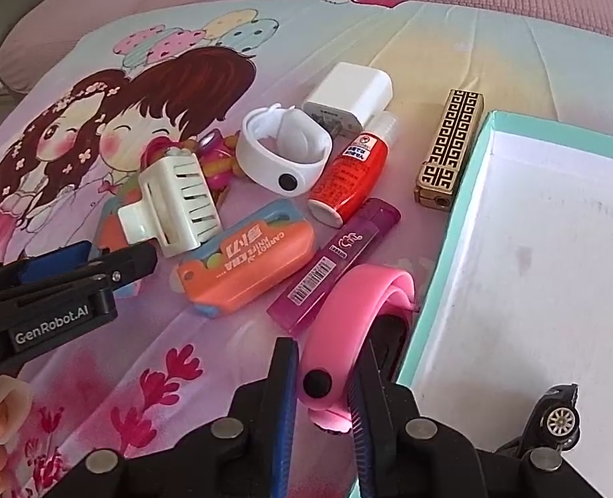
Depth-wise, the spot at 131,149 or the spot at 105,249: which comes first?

the spot at 105,249

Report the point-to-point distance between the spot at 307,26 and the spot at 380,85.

13.9 cm

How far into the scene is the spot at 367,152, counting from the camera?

21.2 cm

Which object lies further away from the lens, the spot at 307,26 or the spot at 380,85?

the spot at 307,26

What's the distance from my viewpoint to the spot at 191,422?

17.6 cm

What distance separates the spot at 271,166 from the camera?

20.0 cm

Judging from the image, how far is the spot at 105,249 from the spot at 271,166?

11.4 cm

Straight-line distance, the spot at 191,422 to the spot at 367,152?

16.3 cm

